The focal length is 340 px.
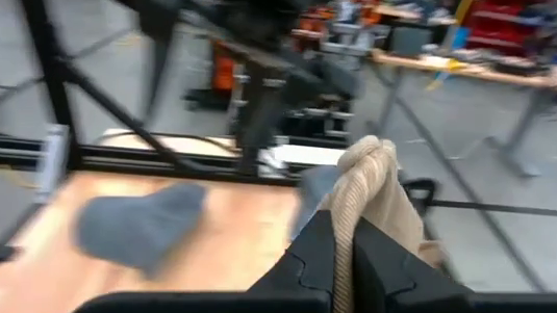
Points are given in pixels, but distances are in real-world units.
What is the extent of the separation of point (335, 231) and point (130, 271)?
54.4 centimetres

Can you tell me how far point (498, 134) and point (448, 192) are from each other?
1.43 metres

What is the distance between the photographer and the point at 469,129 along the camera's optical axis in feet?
10.73

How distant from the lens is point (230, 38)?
0.24m

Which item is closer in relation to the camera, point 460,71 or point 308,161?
point 308,161

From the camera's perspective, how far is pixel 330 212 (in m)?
0.10

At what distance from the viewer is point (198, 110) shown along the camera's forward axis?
287.1cm

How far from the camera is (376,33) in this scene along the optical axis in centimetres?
225.9

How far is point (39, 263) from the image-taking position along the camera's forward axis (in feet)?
1.77

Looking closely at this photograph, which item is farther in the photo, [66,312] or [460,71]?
[460,71]

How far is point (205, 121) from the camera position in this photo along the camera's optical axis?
2.72m

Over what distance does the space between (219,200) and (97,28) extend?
4.37 meters

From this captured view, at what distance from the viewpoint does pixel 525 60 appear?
2.42 meters

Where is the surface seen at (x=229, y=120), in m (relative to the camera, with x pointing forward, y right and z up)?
(2.788, -0.393, 0.295)

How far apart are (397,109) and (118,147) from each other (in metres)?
3.19

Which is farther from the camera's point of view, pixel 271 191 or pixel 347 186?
pixel 271 191

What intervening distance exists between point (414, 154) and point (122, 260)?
2607 millimetres

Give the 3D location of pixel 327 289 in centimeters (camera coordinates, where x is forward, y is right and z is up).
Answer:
(5.7, 0.9, -2.3)

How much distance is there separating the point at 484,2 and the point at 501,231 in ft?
11.95

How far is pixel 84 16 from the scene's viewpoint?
4.59 meters

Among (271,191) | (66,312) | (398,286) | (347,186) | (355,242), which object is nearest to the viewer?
(398,286)

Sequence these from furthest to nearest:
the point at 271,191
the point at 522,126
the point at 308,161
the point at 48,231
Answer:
the point at 522,126, the point at 308,161, the point at 271,191, the point at 48,231

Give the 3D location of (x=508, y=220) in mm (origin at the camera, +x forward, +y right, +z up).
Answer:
(2107, 1528, -428)
